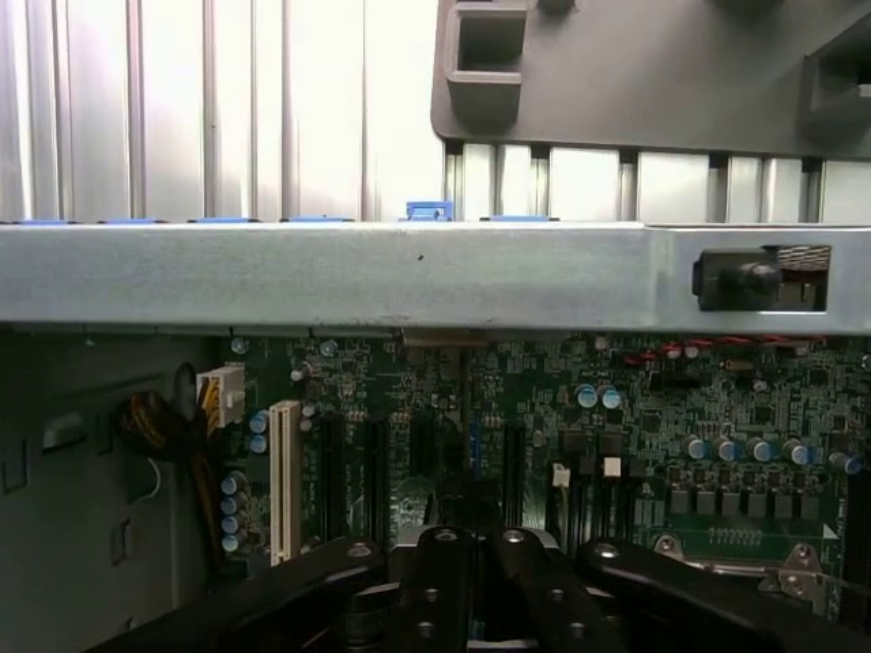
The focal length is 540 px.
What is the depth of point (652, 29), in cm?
23.0
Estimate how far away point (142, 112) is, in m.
0.258
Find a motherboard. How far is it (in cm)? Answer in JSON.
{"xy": [709, 449], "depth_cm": 22.6}
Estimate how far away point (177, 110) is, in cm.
25.6
